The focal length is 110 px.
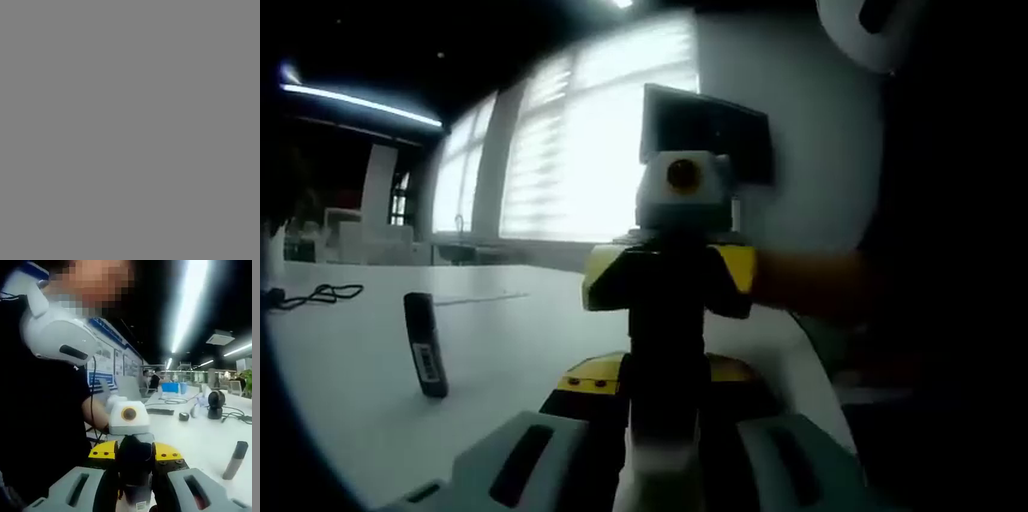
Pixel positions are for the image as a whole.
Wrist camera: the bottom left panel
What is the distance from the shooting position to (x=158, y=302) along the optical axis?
1.87 meters

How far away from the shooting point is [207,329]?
2.38m

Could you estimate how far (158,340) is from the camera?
3895mm

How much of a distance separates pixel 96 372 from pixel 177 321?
2.49 metres

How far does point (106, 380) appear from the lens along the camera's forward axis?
96.87 inches

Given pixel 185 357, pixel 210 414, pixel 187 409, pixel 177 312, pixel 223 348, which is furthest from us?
pixel 185 357

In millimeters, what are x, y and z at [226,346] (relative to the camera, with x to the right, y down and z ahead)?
(3816, -1631, 2799)

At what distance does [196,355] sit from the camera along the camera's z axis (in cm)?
435.5

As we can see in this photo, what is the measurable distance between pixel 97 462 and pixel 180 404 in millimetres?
816

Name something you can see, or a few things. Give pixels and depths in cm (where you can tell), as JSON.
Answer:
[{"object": "slim dark tube", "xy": [235, 459]}, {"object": "dark cylindrical cap", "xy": [135, 462], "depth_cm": 7.3}]

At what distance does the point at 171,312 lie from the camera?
2127 mm

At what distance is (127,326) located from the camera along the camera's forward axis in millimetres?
3157

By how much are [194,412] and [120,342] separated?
320.1cm

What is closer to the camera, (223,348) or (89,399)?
(89,399)

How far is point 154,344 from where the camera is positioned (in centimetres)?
439.3

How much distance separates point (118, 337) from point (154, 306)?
1457 millimetres

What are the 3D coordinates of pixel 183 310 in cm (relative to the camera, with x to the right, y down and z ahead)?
(128.2, -181.4, 188.9)

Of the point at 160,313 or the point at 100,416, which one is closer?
the point at 100,416
